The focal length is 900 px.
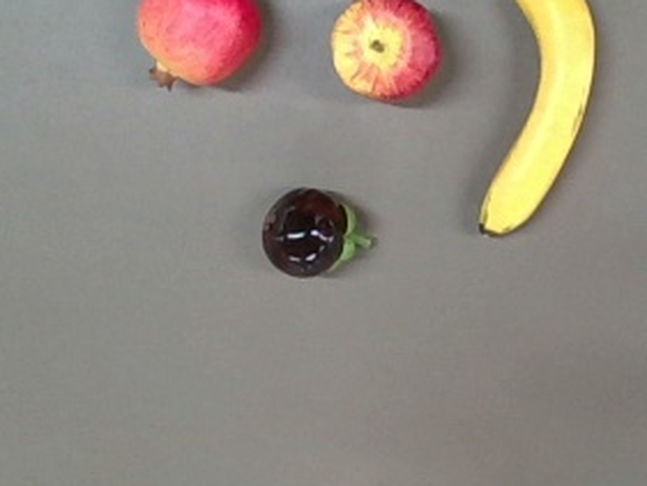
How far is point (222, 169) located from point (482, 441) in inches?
10.97

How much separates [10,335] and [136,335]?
0.10 meters

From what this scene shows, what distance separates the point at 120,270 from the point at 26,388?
126mm

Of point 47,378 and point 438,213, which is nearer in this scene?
point 438,213

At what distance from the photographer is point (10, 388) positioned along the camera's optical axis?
2.382 feet

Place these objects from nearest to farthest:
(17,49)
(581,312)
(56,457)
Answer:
(581,312)
(17,49)
(56,457)

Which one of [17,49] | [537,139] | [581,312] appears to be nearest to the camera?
[537,139]

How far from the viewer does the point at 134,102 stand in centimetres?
67.1

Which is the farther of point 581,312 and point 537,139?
point 581,312

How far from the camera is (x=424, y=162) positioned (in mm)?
636

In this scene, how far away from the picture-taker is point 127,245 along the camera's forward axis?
0.69 metres

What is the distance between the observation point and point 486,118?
0.62 meters

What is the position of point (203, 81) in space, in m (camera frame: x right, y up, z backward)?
(-0.079, 0.108, -0.612)

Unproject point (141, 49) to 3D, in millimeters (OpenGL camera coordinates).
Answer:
(-130, 140, -664)

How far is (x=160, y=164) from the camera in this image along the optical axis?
675 mm

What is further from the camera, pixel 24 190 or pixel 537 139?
pixel 24 190

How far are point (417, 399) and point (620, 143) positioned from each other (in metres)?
0.24

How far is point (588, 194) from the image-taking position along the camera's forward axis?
617 millimetres

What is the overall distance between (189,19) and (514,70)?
0.22 metres

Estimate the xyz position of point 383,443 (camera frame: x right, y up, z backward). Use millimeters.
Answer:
(46, -152, -673)

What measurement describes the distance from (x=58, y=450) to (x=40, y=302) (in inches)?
4.70

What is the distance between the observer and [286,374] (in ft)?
2.23

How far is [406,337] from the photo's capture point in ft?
2.16
